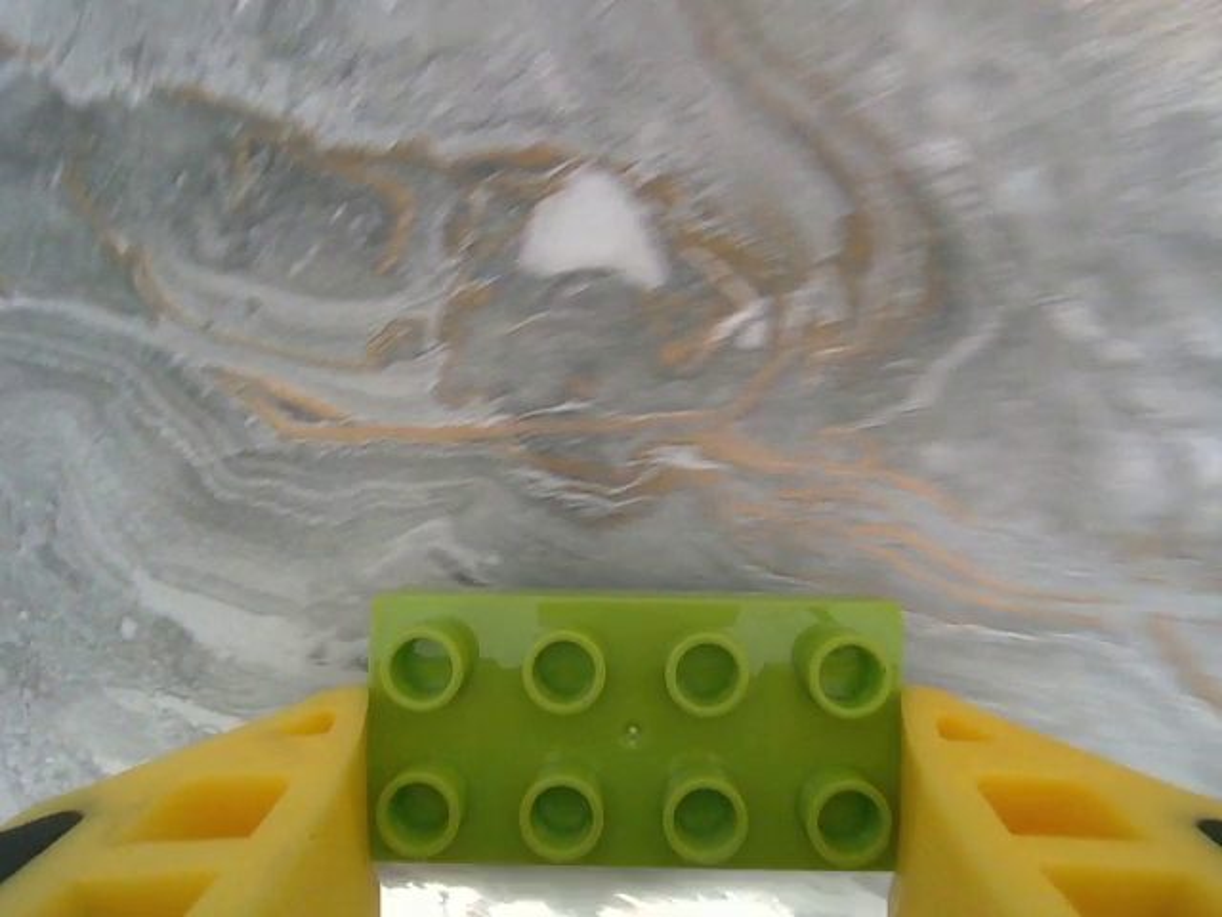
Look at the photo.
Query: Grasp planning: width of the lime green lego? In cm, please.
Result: 2.8 cm.
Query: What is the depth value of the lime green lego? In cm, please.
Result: 8.0 cm.
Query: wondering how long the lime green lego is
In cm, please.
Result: 5.9 cm.
